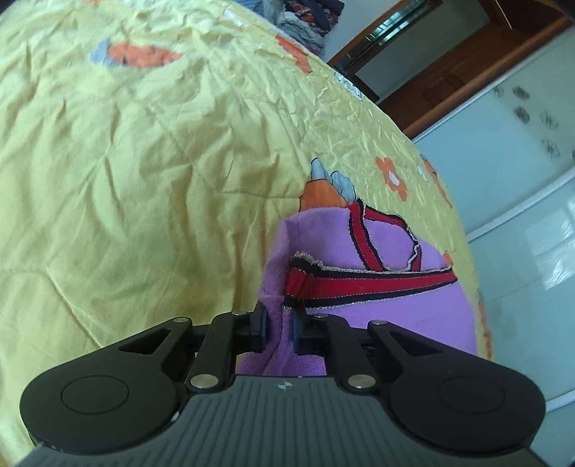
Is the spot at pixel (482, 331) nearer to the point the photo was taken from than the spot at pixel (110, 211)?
No
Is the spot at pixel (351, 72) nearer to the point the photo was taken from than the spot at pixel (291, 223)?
No
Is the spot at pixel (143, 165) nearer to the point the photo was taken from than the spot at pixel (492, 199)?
Yes
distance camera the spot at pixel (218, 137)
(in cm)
20.5 cm
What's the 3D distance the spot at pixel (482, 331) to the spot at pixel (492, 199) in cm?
70.1 cm
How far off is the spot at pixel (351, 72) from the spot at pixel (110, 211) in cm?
425.1 cm
